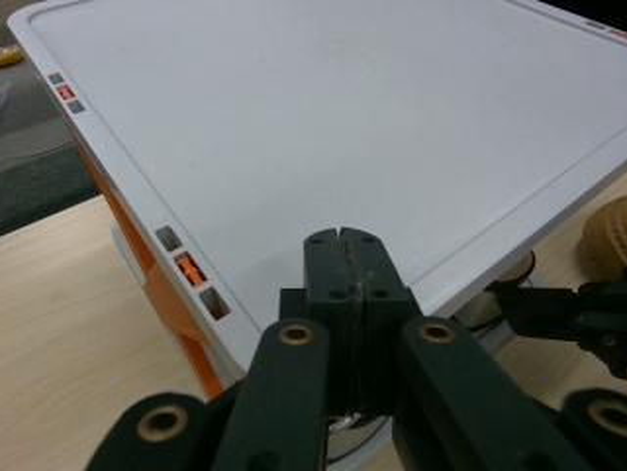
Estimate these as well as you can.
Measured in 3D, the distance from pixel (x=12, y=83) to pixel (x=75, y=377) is 187 cm.
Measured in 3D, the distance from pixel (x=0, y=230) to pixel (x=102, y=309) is 111 cm.
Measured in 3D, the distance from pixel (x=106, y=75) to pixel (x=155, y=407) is 17 cm.
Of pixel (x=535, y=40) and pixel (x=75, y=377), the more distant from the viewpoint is pixel (x=75, y=377).
